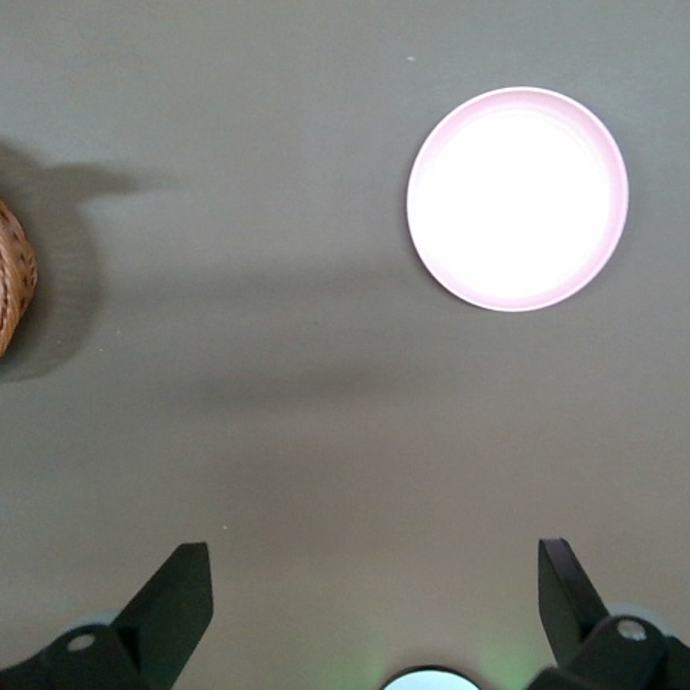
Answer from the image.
sideways offset of the pink plate at pixel <518, 186> from fingertips = Right 11.2 cm
TCP to the pink plate at pixel <518, 186> along tool axis = 36.7 cm
EE vertical move in image to aim at the pink plate at pixel <518, 186> = Up
